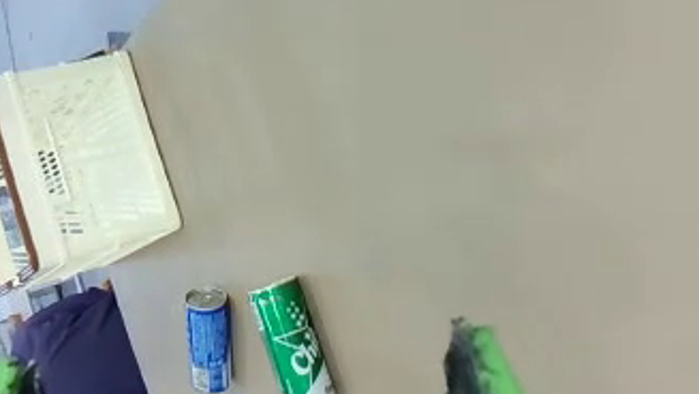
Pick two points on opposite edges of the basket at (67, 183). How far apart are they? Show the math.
Actual size ≈ 26.5 cm
Edge pixels: (31, 72), (93, 268)
Size in the image = sqrt((93 - 31)^2 + (268 - 72)^2) = 206 px
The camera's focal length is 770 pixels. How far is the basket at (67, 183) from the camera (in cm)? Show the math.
Distance = focal length * actual size / size in the image = 770 * 26.5 / 206 = 99.1 cm
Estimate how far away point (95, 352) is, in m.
2.364
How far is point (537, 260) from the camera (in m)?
0.494
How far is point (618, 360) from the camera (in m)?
0.446
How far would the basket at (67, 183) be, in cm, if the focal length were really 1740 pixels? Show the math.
Distance = focal length * actual size / size in the image = 1740 * 26.5 / 206 = 223.8 cm
